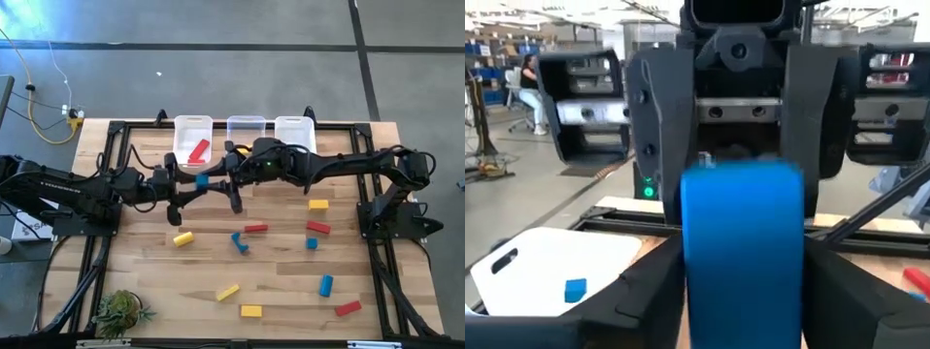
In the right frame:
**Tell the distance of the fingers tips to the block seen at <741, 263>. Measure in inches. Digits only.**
0.9

